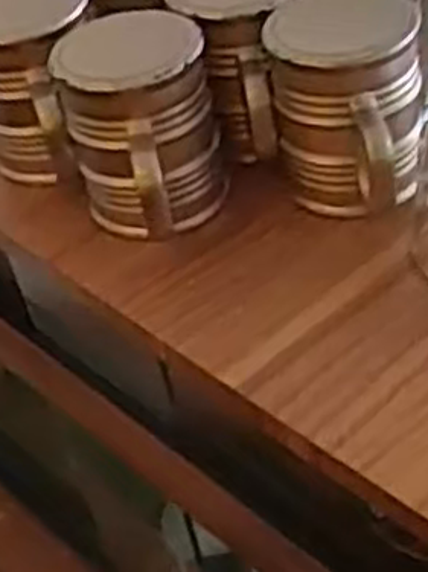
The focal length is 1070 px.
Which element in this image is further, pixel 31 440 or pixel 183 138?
pixel 31 440

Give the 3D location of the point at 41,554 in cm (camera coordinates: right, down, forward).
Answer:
(-15.4, 23.9, 95.1)

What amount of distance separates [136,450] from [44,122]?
21.1 cm

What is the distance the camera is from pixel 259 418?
1.509 feet

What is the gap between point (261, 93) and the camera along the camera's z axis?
55.3 centimetres

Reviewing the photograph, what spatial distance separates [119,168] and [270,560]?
9.10 inches

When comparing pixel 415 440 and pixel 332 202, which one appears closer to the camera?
pixel 415 440

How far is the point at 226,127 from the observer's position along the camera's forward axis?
1.908ft

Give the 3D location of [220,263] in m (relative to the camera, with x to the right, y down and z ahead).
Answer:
(0.003, -0.011, 0.541)

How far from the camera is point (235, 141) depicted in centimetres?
58.4

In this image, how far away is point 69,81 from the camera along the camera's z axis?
1.707ft

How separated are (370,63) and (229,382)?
0.156 meters

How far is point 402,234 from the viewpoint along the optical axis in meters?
0.521

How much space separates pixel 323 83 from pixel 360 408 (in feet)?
0.506

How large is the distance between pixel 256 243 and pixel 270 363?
93 millimetres

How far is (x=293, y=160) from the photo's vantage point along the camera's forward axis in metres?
0.543

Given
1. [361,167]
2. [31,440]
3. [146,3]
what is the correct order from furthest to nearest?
1. [31,440]
2. [146,3]
3. [361,167]

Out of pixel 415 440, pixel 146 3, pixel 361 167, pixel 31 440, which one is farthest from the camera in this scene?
pixel 31 440

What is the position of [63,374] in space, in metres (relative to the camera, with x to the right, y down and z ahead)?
(-0.100, 0.059, 0.718)

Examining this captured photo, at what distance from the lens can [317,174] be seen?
536 mm

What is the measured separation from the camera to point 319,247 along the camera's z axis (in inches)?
20.87

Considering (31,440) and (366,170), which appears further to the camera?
(31,440)

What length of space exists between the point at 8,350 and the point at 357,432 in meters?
0.367
